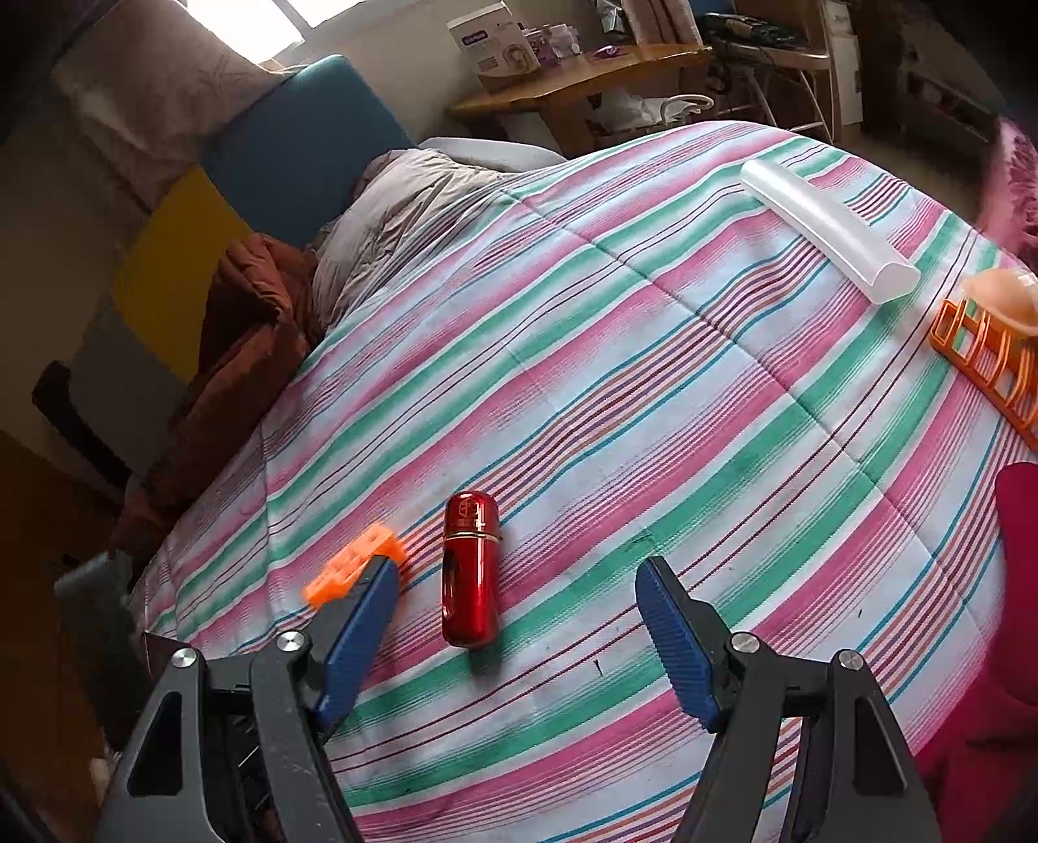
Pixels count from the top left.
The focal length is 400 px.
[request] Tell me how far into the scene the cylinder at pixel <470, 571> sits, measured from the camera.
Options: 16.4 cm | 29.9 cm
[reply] 16.4 cm
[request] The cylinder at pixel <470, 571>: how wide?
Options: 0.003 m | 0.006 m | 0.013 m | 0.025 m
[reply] 0.025 m
